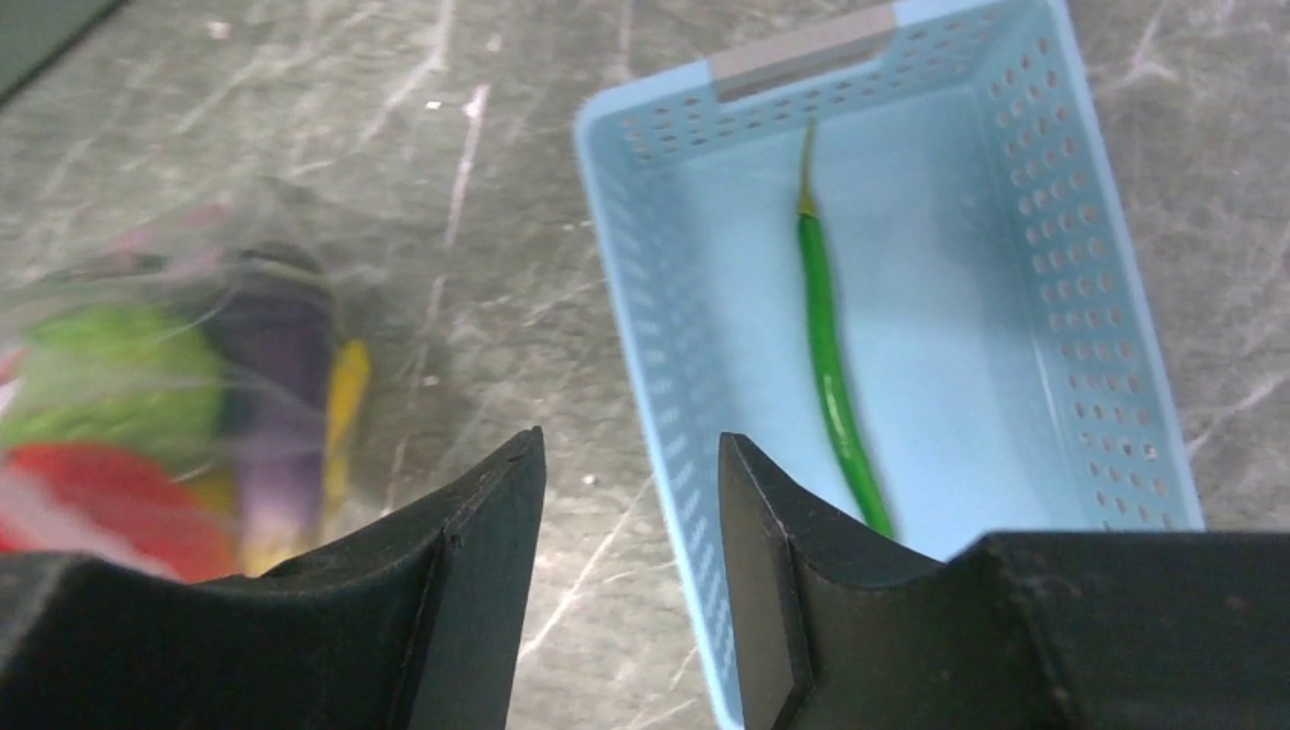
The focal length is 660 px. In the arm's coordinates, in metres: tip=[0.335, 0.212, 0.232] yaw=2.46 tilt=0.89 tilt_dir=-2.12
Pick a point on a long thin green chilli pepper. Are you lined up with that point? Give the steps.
Long thin green chilli pepper: at (831, 349)
Going straight down, the gripper lands at: (711, 397)
Gap right in the picture ~ 0.063 m
Gap up in the picture ~ 0.027 m
Picture right, in the arm's axes = (cos(yaw), sin(yaw)) = (cos(2.46), sin(2.46)) = (-0.777, 0.630)
Picture up, in the arm's axes = (-sin(yaw), cos(yaw)) = (-0.630, -0.777)
Move = gap right * picture right + gap up * picture up = 0.063 * (-0.777, 0.630) + 0.027 * (-0.630, -0.777) = (-0.066, 0.019) m
New position = tip + move = (0.335, 0.212) + (-0.066, 0.019) = (0.269, 0.231) m
Distance to move = sqrt((-0.066)**2 + 0.019**2) = 0.069 m
Lined up (within 0.02 m)? 0.069 >= 0.02, so no
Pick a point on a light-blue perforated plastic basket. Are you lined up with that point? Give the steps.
Light-blue perforated plastic basket: at (1118, 304)
Going straight down, the gripper lands at: (711, 397)
Gap right in the picture ~ 0.174 m
Gap up in the picture ~ 0.043 m
Picture right, in the arm's axes = (cos(yaw), sin(yaw)) = (cos(2.46), sin(2.46)) = (-0.777, 0.630)
Picture up, in the arm's axes = (-sin(yaw), cos(yaw)) = (-0.630, -0.777)
Move = gap right * picture right + gap up * picture up = 0.174 * (-0.777, 0.630) + 0.043 * (-0.630, -0.777) = (-0.162, 0.076) m
New position = tip + move = (0.335, 0.212) + (-0.162, 0.076) = (0.173, 0.288) m
Distance to move = sqrt((-0.162)**2 + 0.076**2) = 0.179 m
Lined up (within 0.02 m)? 0.179 >= 0.02, so no
